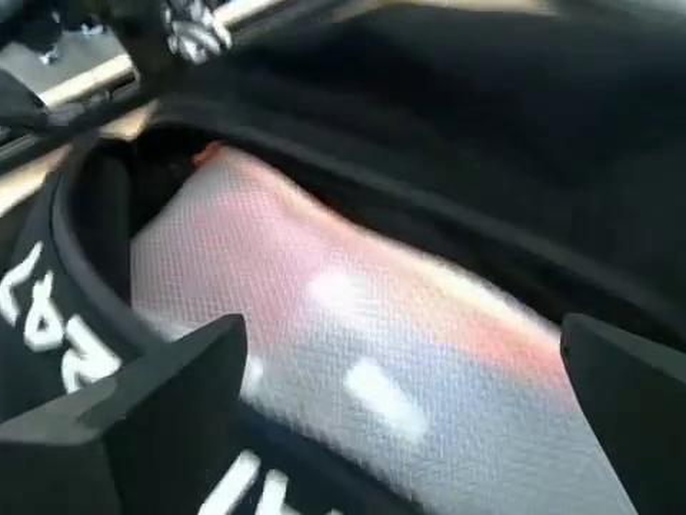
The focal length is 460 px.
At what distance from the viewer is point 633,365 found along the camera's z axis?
0.08 m

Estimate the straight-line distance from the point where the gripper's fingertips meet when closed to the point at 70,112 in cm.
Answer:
57.6

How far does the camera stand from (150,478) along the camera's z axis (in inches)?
2.68

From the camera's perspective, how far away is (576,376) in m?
0.10

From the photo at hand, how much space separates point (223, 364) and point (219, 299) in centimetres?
14.5

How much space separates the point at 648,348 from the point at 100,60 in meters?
0.68

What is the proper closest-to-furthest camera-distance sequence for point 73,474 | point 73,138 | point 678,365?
point 73,474, point 678,365, point 73,138

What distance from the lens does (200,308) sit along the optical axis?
22.9 centimetres

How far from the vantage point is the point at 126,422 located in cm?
6.2

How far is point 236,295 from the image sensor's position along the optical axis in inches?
9.14

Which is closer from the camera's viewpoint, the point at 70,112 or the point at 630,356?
the point at 630,356

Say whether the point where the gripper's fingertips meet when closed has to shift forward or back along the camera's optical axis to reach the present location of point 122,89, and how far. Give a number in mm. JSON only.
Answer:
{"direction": "forward", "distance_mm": 436}

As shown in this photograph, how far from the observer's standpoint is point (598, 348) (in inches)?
3.52

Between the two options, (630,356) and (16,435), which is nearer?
(16,435)

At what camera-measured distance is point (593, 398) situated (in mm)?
92

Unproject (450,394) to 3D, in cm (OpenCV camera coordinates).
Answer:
(4.8, 6.0, 20.3)

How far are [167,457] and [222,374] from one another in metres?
0.02

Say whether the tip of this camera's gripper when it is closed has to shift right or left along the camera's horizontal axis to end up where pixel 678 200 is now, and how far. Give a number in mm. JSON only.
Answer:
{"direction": "right", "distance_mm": 186}

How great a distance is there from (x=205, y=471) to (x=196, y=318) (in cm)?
14.6

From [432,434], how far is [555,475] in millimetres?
52

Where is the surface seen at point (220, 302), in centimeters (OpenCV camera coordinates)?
(-6.0, 2.2, 23.0)

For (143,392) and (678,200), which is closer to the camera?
(143,392)

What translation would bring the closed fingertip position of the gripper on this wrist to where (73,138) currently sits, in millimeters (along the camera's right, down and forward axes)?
(-322, -154, 431)

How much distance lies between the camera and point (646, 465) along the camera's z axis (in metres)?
0.08

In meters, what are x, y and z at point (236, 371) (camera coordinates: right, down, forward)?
(-0.022, 0.024, 0.098)

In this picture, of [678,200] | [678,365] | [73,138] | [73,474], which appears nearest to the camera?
[73,474]

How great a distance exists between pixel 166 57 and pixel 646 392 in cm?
57.1
